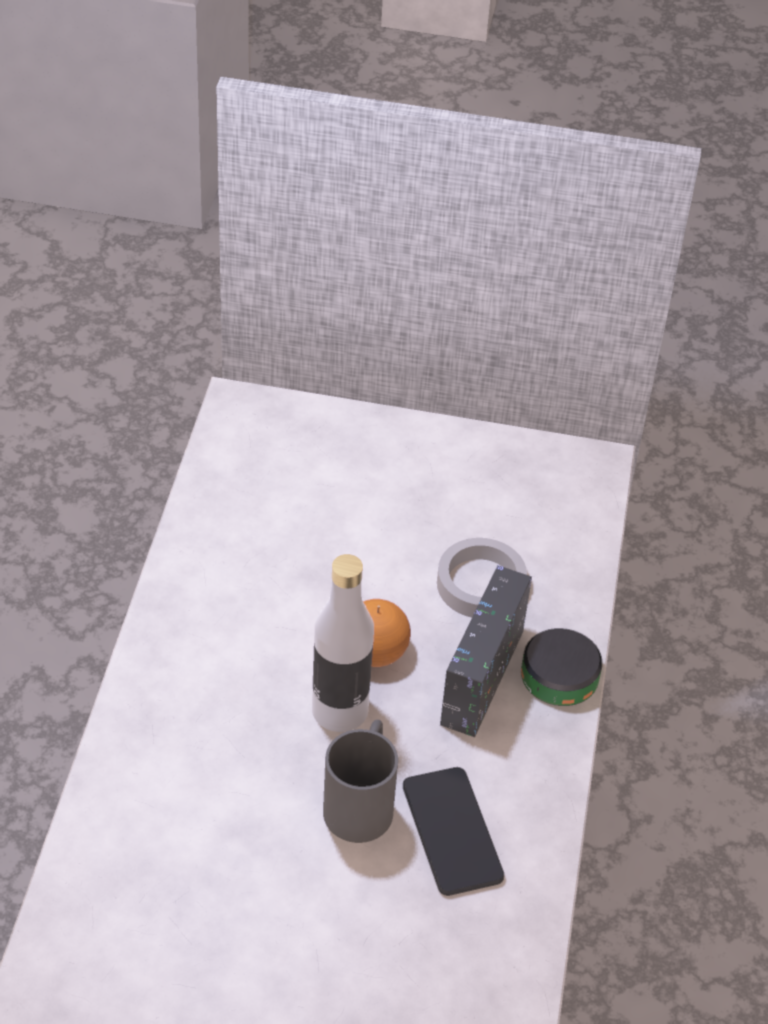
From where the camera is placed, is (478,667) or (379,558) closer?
(478,667)

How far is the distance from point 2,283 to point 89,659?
94.8 cm

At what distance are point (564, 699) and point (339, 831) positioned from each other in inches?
11.41

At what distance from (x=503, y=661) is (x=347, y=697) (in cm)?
18.1

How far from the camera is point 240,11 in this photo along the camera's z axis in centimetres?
382.6

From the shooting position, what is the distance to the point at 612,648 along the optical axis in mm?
3134

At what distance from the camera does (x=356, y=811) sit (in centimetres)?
185.7

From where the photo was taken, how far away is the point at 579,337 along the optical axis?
231.0cm

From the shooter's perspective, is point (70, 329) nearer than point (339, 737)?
No

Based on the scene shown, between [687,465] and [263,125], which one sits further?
[687,465]

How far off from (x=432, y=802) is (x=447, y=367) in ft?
2.173

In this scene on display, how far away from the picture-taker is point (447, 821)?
75.22 inches

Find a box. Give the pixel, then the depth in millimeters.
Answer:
[485,651], 1950 millimeters

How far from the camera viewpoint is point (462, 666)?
1935mm

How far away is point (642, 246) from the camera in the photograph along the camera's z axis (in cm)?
219.3

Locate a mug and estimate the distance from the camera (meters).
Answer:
(360, 769), 1.923 meters

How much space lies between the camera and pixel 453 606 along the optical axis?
82.84 inches

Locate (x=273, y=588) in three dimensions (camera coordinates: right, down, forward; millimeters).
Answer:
(-123, 85, 2117)

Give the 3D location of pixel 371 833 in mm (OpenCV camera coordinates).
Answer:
(-12, 320, 1890)
